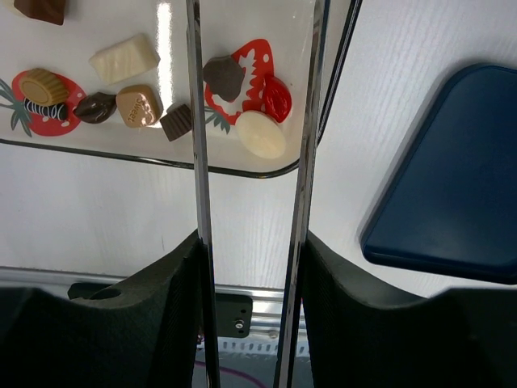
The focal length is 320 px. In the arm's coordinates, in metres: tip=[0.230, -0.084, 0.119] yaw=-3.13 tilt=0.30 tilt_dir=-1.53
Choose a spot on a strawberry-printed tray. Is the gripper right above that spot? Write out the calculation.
Strawberry-printed tray: pixel (266, 35)
Going straight down, the gripper lands at: (254, 151)
Offset right in the picture ≈ 0.008 m
Offset up in the picture ≈ 0.073 m
Picture right, in the arm's axes = (cos(yaw), sin(yaw)) = (cos(-3.13), sin(-3.13)) = (-1.000, -0.012)
Picture up, in the arm's axes = (-sin(yaw), cos(yaw)) = (0.012, -1.000)
Move = offset right × picture right + offset up × picture up = 0.008 × (-1.000, -0.012) + 0.073 × (0.012, -1.000) = (-0.007, -0.073) m
New position = tip + move = (0.230, -0.084) + (-0.007, -0.073) = (0.223, -0.157) m
Distance to move = √((-0.007)² + (-0.073)²) = 0.073 m
Lined up (within 0.02 m)? 0.073 ≥ 0.02, so no
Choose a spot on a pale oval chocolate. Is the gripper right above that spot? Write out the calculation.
Pale oval chocolate: pixel (139, 108)
Going straight down, the gripper lands at: (254, 151)
Offset right in the picture ≈ -0.078 m
Offset up in the picture ≈ 0.030 m
Picture right, in the arm's axes = (cos(yaw), sin(yaw)) = (cos(-3.13), sin(-3.13)) = (-1.000, -0.012)
Picture up, in the arm's axes = (-sin(yaw), cos(yaw)) = (0.012, -1.000)
Move = offset right × picture right + offset up × picture up = -0.078 × (-1.000, -0.012) + 0.030 × (0.012, -1.000) = (0.078, -0.029) m
New position = tip + move = (0.230, -0.084) + (0.078, -0.029) = (0.308, -0.113) m
Distance to move = √(0.078² + (-0.029)²) = 0.083 m
Lined up (within 0.02 m)? 0.083 ≥ 0.02, so no
